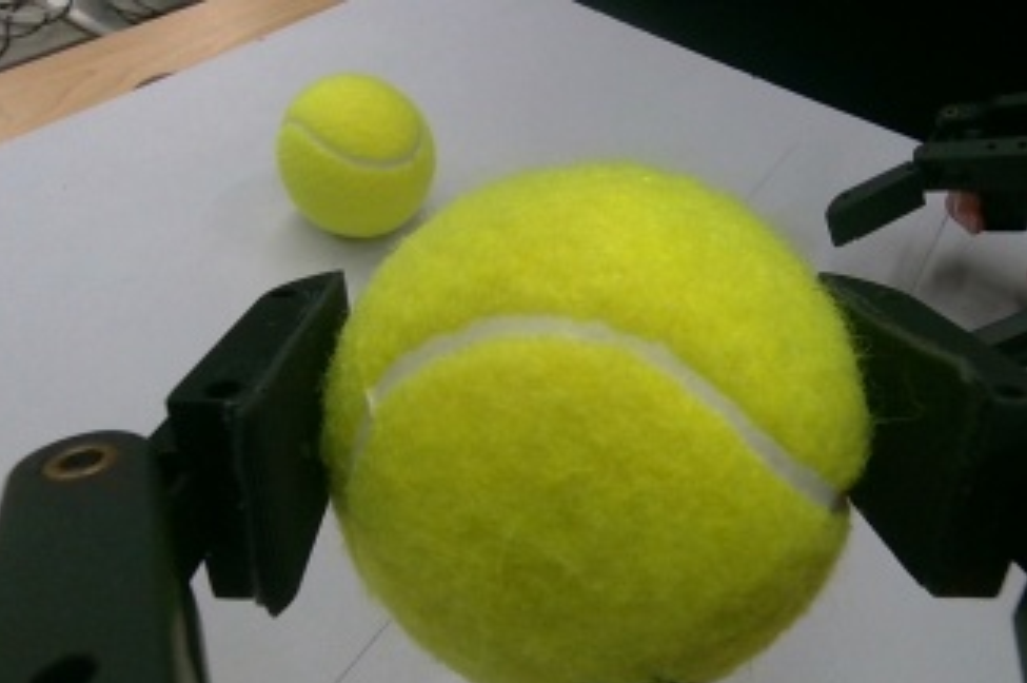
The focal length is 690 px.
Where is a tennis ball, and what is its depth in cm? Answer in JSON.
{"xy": [595, 418], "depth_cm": 7.3}
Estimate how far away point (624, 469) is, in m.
0.074
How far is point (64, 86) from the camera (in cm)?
40.0
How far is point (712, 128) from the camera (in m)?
0.410
